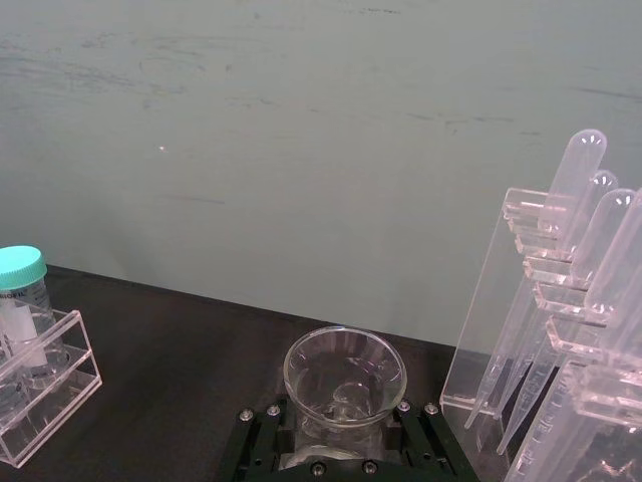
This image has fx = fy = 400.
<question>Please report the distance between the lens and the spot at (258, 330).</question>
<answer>The depth of the spot at (258, 330) is 38.2 centimeters.</answer>
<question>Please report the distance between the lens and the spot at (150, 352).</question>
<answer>The depth of the spot at (150, 352) is 35.2 centimeters.</answer>
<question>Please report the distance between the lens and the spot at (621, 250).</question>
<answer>The depth of the spot at (621, 250) is 13.1 centimeters.</answer>
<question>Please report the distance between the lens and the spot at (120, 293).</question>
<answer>The depth of the spot at (120, 293) is 41.8 centimeters.</answer>
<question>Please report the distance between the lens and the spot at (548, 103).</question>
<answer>The depth of the spot at (548, 103) is 49.0 centimeters.</answer>
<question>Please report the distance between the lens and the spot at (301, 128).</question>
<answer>The depth of the spot at (301, 128) is 58.1 centimeters.</answer>
